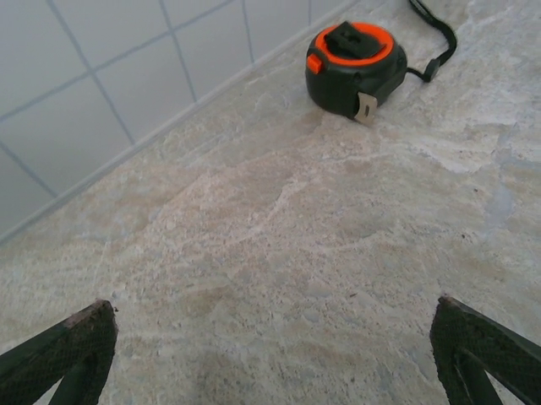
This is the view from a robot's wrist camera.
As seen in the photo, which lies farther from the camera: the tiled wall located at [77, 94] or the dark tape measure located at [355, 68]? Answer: The tiled wall.
